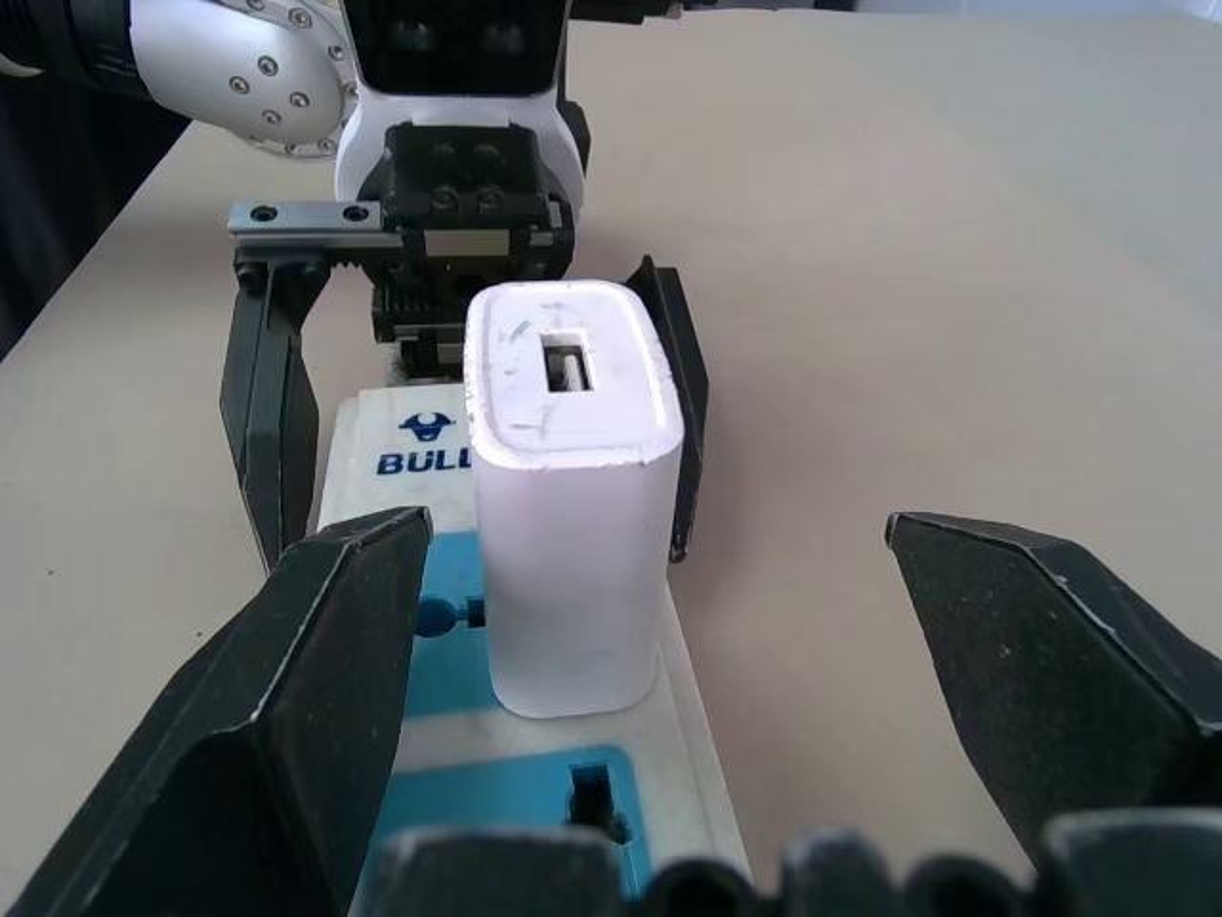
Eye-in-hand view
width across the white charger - 2.4 cm
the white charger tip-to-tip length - 6.2 cm
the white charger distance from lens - 9.0 cm
